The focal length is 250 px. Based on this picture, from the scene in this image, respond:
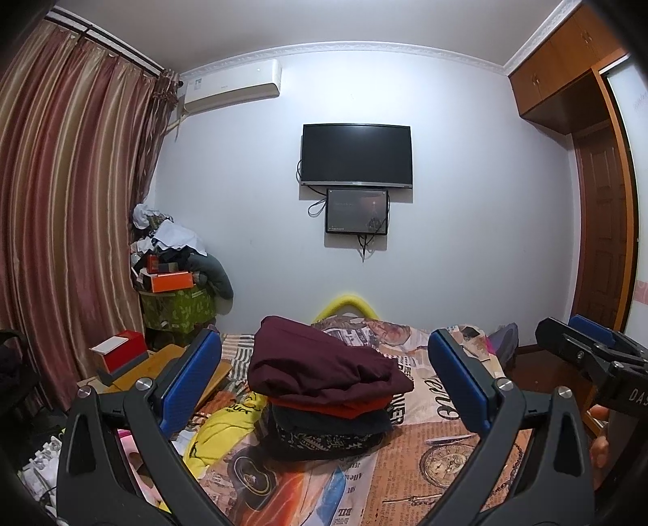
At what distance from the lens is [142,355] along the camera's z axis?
86.5cm

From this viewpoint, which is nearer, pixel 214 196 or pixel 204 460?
pixel 204 460

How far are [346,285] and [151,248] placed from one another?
54.00 inches

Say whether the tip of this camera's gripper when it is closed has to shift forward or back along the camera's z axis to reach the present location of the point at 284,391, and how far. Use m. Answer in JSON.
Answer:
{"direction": "forward", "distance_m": 0.238}

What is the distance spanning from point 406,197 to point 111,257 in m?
2.029

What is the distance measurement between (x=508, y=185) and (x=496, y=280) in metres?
0.741

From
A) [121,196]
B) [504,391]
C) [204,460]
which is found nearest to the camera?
[504,391]

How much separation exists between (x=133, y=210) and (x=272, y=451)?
73.77 inches

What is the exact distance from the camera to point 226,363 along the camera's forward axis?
83.1 centimetres

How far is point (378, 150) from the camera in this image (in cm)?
147.0

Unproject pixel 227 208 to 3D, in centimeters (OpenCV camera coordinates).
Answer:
(-71.0, -39.2, 168.7)

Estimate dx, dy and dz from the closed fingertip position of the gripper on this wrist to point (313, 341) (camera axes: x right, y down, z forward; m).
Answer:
(-0.023, 0.126, 0.356)

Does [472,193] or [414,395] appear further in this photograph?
[472,193]

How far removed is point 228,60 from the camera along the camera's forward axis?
1.469 m

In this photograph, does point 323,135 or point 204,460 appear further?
point 323,135

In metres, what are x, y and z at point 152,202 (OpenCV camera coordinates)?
(-1.483, -0.508, 1.726)

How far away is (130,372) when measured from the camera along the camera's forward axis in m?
0.634

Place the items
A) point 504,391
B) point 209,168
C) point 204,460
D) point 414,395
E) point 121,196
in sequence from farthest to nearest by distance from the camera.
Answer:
point 209,168
point 121,196
point 414,395
point 204,460
point 504,391

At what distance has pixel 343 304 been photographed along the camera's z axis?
5.494 feet

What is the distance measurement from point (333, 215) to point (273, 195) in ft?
1.490

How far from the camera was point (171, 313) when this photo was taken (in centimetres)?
136.6

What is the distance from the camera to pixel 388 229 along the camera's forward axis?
1598mm

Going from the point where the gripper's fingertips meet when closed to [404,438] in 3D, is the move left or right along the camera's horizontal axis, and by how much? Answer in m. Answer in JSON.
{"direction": "right", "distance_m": 0.178}

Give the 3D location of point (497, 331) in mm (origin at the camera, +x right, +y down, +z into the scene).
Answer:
(1272, 517, 1466)

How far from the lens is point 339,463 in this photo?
413 millimetres

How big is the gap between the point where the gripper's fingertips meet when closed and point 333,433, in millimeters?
403

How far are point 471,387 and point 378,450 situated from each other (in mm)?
490
